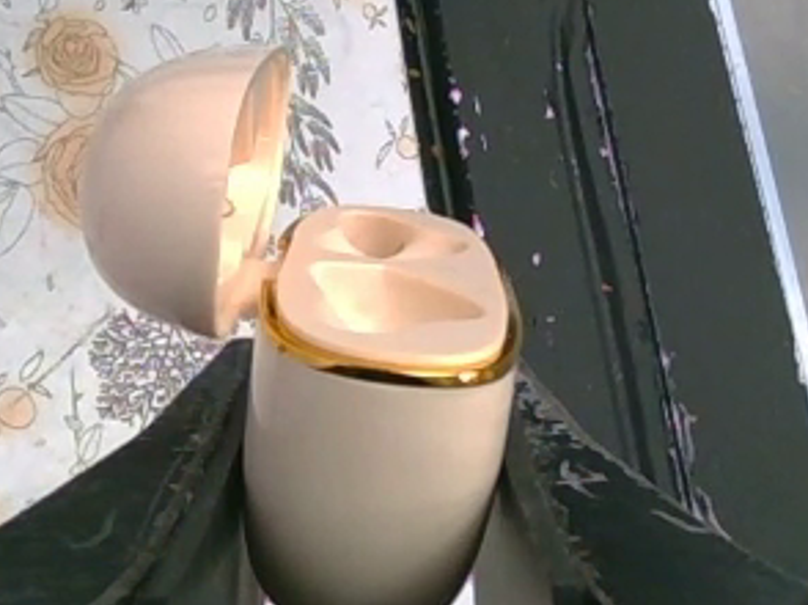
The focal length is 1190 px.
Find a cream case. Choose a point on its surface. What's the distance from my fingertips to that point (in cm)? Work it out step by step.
Where the fingertips would meet: at (370, 371), depth: about 14.9 cm
Cream case: at (377, 303), depth: about 9.9 cm
Ahead = object depth - fingertip depth = 9.9 - 14.9 = -5.0 cm
Right of the fingertips: about 0.1 cm
Down from the fingertips: about -1.2 cm
Straight-line distance = sqrt(ahead^2 + right^2 + down^2) = sqrt((-5.0)^2 + 0.1^2 + (-1.2)^2) = 5.1 cm
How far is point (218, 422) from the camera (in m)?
0.112
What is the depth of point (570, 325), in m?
0.411
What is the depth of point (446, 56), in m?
0.426
